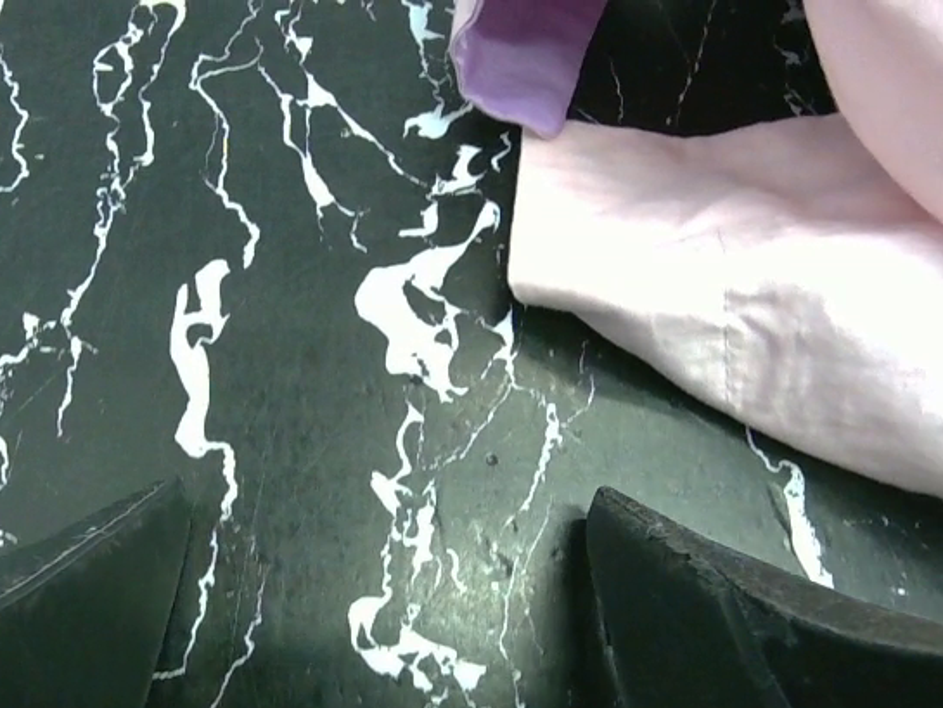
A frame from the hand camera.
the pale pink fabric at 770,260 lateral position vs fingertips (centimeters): 8.2 right
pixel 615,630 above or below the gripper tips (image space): below
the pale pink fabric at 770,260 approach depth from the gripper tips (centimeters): 3.6
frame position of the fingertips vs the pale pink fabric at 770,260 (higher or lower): lower
